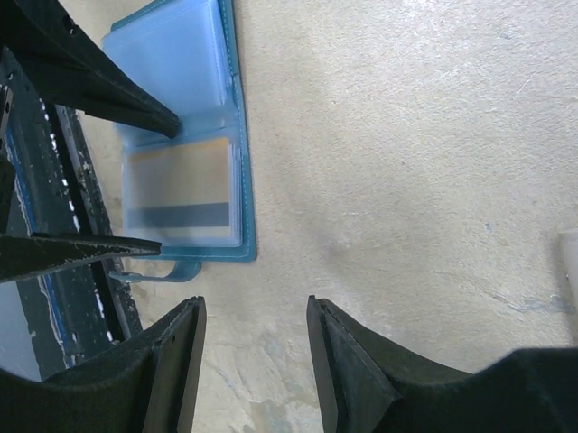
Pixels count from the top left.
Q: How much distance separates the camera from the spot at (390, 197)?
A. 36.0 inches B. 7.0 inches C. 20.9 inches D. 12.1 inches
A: B
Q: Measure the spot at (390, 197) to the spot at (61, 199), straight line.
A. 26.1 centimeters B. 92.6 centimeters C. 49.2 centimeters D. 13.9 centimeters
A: A
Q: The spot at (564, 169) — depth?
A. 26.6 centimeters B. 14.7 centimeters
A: B
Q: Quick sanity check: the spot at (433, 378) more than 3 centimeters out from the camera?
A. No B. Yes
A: B
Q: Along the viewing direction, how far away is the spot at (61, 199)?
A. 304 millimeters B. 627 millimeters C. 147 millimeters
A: A
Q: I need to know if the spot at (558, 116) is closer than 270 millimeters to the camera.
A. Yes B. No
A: A
